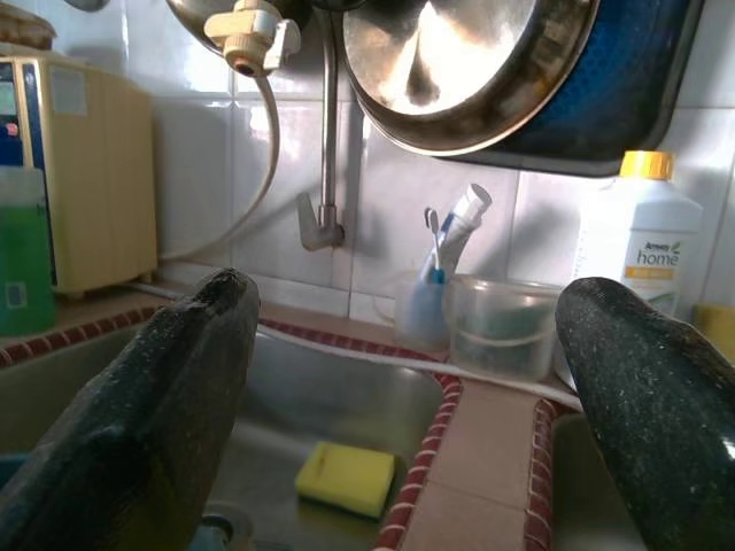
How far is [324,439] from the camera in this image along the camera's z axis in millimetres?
555

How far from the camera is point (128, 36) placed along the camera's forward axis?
2.206 feet

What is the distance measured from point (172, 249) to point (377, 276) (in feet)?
1.098

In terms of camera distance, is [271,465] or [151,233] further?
[151,233]

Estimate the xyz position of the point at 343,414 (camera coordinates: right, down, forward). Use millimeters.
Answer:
(-30, 170, 539)

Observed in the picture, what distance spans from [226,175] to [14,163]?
0.245 m

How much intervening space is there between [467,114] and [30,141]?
1.618 feet

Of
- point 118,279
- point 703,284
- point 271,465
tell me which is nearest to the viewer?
point 703,284

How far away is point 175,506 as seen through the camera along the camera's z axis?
0.202 ft

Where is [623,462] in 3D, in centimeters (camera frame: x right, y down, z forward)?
(4.3, 3.3, 7.7)

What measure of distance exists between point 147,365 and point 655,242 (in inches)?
17.03

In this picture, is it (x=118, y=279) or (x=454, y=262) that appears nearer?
(x=454, y=262)

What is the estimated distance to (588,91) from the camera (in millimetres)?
421

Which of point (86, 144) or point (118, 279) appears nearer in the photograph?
point (86, 144)

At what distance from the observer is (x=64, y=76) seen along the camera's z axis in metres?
0.519

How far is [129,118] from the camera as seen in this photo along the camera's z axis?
0.613 meters

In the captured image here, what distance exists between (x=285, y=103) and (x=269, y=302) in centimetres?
27.2

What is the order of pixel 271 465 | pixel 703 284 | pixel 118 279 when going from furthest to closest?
pixel 118 279
pixel 271 465
pixel 703 284

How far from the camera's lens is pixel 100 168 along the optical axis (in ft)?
1.891

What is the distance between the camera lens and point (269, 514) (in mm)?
479

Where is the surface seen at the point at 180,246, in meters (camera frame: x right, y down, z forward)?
(-0.289, -0.036, 0.699)

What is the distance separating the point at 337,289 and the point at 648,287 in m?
0.362

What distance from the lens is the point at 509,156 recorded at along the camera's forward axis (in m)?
0.490
